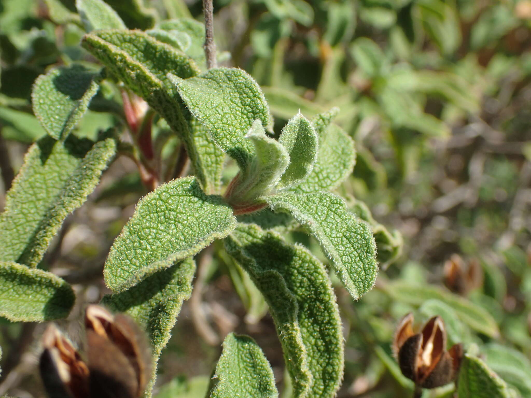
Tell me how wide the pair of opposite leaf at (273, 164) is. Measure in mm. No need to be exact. about 9 mm
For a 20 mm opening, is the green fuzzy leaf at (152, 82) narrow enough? yes
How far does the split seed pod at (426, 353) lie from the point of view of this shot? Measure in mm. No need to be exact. about 103 mm
